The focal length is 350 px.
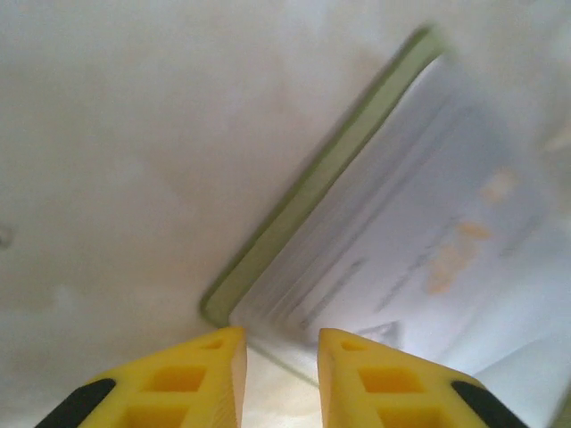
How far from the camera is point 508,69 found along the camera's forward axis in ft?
0.392

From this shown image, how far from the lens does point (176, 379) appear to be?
72 millimetres

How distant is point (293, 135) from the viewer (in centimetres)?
9.6

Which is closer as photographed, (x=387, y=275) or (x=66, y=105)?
(x=66, y=105)

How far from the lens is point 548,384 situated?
0.543 ft

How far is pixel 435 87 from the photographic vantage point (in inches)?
4.32

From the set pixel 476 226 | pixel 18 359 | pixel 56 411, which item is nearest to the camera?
pixel 56 411

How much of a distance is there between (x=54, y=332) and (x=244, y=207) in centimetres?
5.6

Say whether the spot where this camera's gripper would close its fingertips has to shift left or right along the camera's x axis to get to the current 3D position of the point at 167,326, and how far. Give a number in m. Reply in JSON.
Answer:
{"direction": "left", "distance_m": 0.031}

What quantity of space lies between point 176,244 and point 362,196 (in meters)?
0.057

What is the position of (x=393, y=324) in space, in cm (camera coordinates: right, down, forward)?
(4.0, 3.8, 12.3)

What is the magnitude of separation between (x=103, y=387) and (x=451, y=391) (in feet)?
0.200

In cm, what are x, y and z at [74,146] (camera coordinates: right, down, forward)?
(-4.5, -1.6, 7.7)

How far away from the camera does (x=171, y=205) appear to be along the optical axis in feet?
0.288

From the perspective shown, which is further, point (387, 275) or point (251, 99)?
point (387, 275)

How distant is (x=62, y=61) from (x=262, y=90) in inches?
1.74

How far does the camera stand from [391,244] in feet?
0.383

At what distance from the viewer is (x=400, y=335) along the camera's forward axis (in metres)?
0.126

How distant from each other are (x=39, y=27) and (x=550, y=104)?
0.163 metres

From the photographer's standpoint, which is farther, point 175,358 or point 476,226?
point 476,226

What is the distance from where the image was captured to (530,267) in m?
0.144

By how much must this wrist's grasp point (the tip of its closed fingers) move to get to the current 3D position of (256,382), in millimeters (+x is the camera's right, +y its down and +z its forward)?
(-8, 19, 17)

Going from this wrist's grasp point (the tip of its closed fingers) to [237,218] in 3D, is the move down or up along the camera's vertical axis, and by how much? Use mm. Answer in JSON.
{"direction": "up", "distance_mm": 34}

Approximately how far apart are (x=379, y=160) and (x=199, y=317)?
0.233 ft

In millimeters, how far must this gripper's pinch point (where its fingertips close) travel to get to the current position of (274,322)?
14

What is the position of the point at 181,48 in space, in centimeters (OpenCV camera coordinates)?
(-2.3, -3.9, 8.0)

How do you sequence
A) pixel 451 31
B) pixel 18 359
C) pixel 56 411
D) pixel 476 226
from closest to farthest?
pixel 56 411, pixel 18 359, pixel 451 31, pixel 476 226
